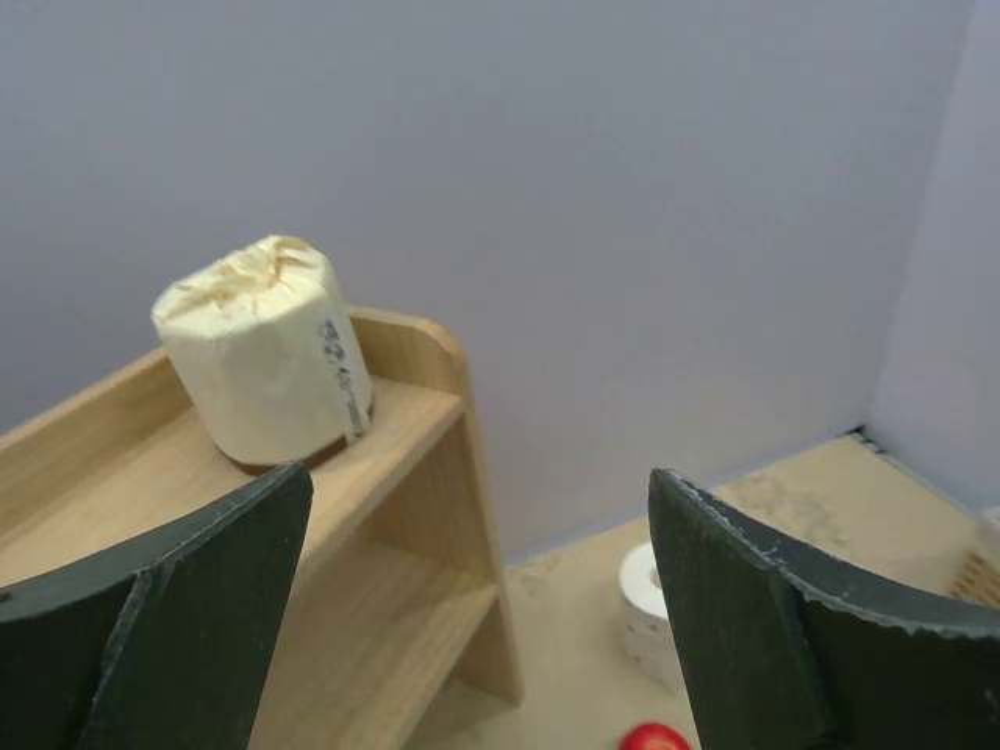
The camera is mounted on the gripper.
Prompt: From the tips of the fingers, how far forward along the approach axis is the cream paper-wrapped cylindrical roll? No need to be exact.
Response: 16 centimeters.

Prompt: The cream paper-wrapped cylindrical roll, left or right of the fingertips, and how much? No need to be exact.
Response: Left by 13 centimeters.

